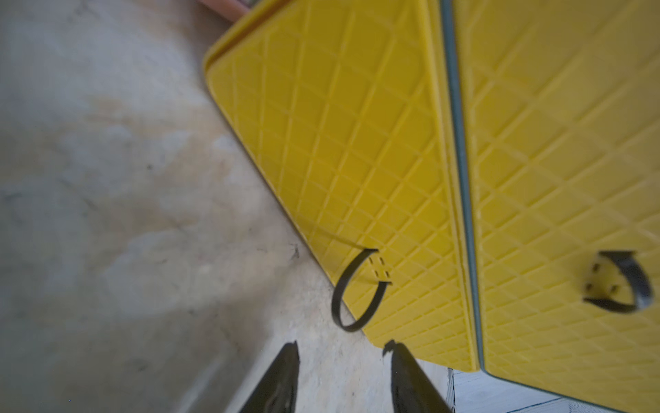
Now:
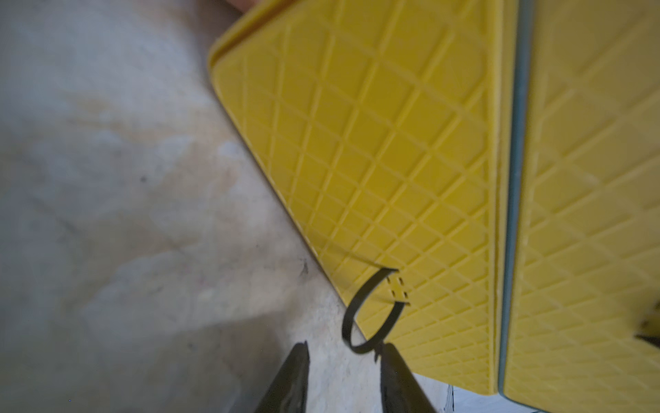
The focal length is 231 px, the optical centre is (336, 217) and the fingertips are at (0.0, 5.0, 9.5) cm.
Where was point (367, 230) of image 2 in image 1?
[347, 212]
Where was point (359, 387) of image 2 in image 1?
[352, 369]
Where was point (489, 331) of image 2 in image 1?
[463, 305]
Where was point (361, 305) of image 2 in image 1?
[347, 285]
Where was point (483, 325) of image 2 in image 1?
[457, 299]
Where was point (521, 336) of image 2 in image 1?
[491, 307]
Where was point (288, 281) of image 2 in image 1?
[280, 263]
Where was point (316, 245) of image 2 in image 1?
[305, 230]
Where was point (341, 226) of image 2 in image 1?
[325, 211]
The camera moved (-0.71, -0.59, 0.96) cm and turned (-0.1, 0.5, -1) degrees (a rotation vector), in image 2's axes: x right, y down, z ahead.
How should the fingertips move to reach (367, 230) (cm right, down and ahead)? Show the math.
Match in image 1: (347, 212)
Lens distortion: small
Corrected for the turn = (347, 212) rotated by (0.1, -0.5, 1) degrees = (345, 212)
Disparity in x = 345 − 367 = -22 px
Pixels from centre = 345 − 336 = 9 px
Depth = (focal length × move right − pixels from centre × move ahead) ÷ disparity = (231 × (-0.71) − 9 × 0.96) ÷ (-22) = (-164.01 − 8.64) ÷ (-22) = -172.65 ÷ (-22) = 7.8 cm
Right of the camera = (x − centre x) × depth ÷ focal length = (367 − 336) × 7.8 ÷ 231 = 1.0 cm
Down from the camera = (y − centre y) × depth ÷ focal length = (230 − 217) × 7.8 ÷ 231 = 0.4 cm
Offset = (right, down, depth) − fingertips = (1.0, 0.4, 7.8) − (0.0, 5.0, 9.5) = (1.0, -4.6, -1.7) cm
Between the fingers? no
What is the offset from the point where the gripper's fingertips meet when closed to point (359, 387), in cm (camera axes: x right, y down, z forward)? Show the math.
Match in image 1: (352, 369)
Lens distortion: small
Corrected for the turn = (352, 369) rotated by (0.1, -0.5, 1) degrees = (347, 369)
Disparity in y = 369 − 387 = -18 px
Pixels from centre = 369 − 217 = 152 px
Depth = (focal length × move down − pixels from centre × move ahead) ÷ disparity = (231 × (-0.59) − 152 × 0.96) ÷ (-18) = (-136.29 − 145.92) ÷ (-18) = -282.21 ÷ (-18) = 15.7 cm
Right of the camera ≈ 1.5 cm
Down from the camera ≈ 10.8 cm
Offset = (right, down, depth) − fingertips = (1.5, 10.8, 15.7) − (0.0, 5.0, 9.5) = (1.5, 5.8, 6.2) cm
Between the fingers? no
